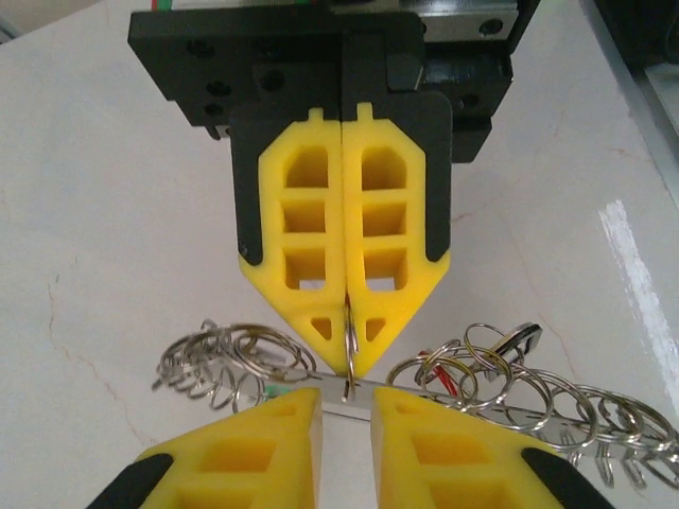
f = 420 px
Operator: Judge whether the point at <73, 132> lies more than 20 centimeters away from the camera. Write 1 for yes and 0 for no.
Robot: 1
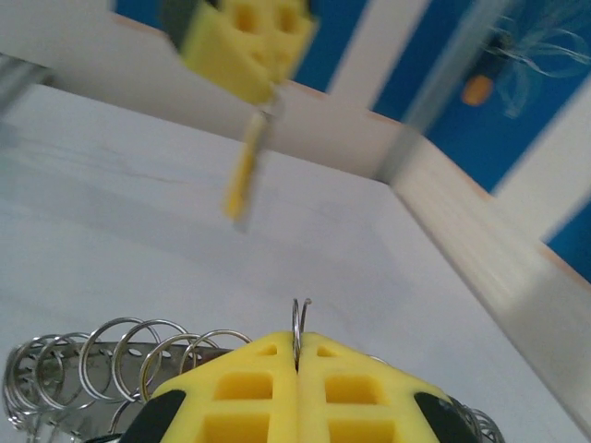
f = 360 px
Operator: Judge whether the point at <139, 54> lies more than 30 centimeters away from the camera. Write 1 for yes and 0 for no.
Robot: 1
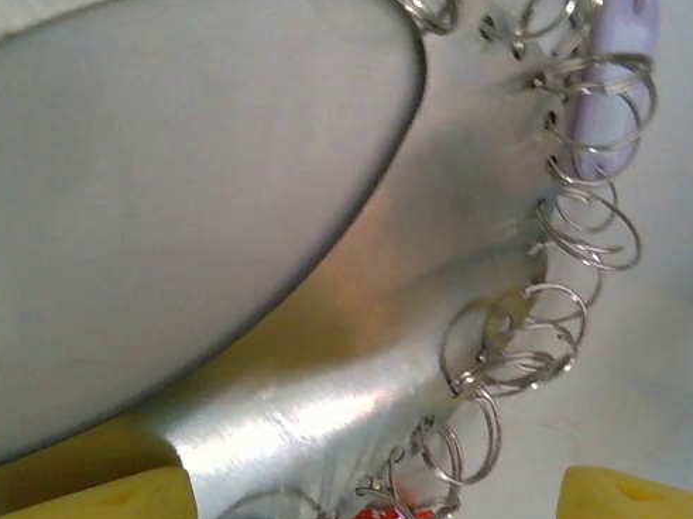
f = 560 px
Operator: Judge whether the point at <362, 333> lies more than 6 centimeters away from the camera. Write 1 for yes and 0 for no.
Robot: 1
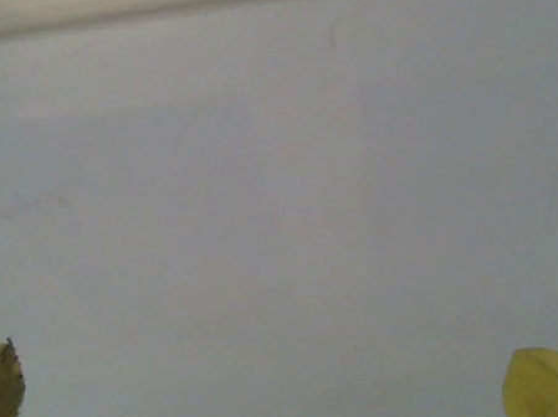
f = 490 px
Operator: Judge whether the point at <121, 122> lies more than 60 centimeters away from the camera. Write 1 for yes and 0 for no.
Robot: 0
